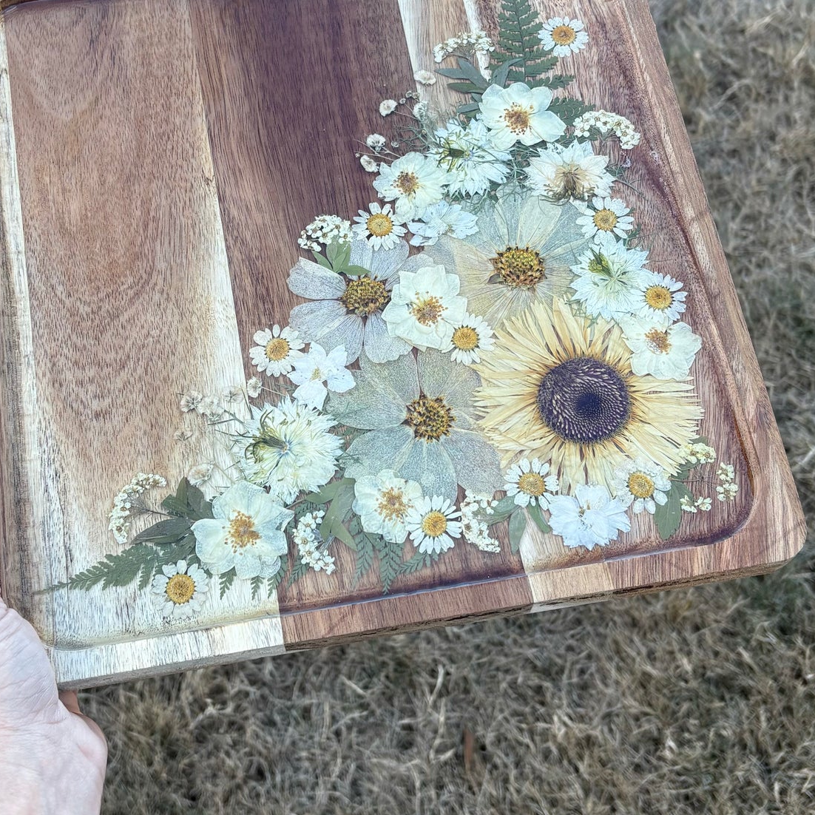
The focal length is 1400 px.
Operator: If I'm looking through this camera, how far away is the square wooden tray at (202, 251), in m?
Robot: 0.557 m
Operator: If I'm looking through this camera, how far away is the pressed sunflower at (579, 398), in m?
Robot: 0.534 m
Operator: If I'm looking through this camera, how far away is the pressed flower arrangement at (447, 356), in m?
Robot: 0.543 m
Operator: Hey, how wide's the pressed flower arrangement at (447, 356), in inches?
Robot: 9.9 in
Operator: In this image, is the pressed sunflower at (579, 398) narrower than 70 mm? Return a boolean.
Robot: false
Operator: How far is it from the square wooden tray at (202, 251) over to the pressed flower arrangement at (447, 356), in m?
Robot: 0.106 m
